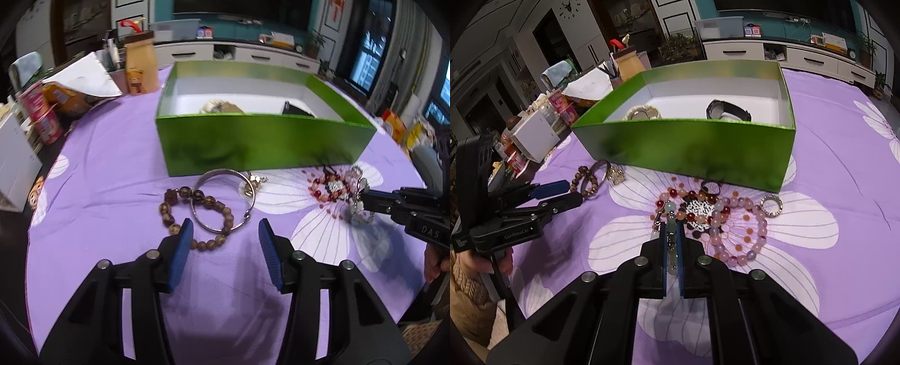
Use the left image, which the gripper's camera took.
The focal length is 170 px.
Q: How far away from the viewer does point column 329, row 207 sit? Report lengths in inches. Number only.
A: 6.7
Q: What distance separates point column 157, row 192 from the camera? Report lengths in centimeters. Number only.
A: 16.3
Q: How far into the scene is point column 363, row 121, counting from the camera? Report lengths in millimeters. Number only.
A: 186
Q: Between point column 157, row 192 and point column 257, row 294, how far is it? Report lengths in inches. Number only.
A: 5.2
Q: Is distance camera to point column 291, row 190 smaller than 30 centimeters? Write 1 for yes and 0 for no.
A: 1
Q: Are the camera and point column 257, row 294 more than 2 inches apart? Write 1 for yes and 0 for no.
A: 1
